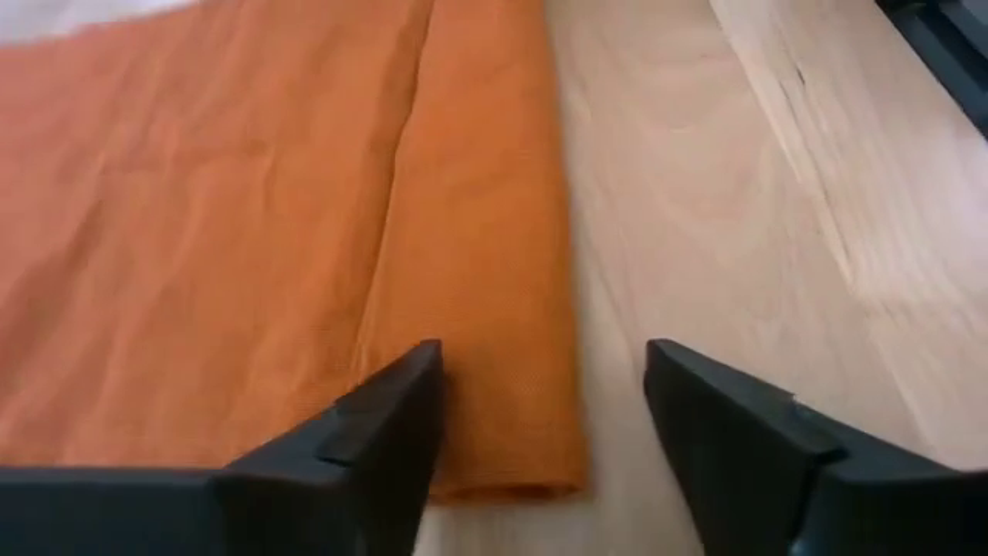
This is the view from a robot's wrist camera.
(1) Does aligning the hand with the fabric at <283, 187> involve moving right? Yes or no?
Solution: no
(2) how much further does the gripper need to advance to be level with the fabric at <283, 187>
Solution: 0.058 m
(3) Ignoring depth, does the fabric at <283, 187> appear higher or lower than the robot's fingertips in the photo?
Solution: higher
